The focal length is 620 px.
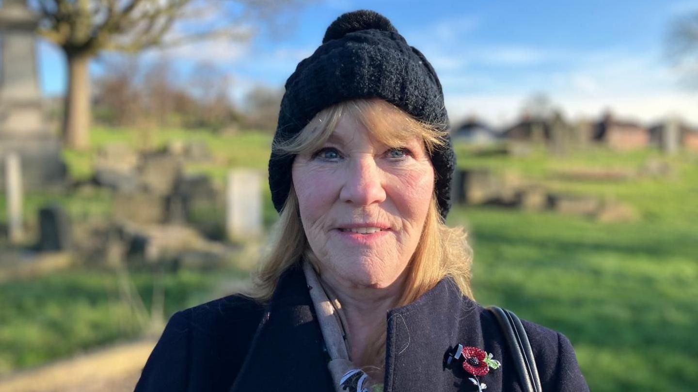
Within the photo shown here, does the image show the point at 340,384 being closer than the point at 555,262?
Yes

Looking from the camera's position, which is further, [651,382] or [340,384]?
[651,382]

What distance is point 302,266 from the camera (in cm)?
208

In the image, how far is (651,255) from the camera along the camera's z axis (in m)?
9.89

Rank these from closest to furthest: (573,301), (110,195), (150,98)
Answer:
(573,301)
(110,195)
(150,98)

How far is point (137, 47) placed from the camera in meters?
17.8

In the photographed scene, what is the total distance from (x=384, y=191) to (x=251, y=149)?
83.1 ft

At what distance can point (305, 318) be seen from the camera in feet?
6.21

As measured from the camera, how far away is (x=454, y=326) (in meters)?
1.95

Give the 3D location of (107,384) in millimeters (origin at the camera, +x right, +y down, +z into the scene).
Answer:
(-1737, 1359, 4453)

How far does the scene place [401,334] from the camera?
180 cm

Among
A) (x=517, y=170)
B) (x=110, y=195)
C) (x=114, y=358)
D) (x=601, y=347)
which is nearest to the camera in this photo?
(x=114, y=358)

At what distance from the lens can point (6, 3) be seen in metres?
12.9

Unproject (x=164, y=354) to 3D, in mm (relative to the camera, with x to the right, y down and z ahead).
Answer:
(-561, 480, 1878)

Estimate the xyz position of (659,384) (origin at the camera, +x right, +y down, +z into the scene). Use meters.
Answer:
(2.44, 1.48, 4.86)

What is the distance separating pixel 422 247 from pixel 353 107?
543mm

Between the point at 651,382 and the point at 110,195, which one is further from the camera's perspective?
the point at 110,195

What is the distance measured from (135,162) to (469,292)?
1679 centimetres

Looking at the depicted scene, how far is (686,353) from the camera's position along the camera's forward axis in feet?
18.0

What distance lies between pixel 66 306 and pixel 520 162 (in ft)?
72.9

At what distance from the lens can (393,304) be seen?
207 cm

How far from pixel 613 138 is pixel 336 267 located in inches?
2598

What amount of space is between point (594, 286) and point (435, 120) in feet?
20.9
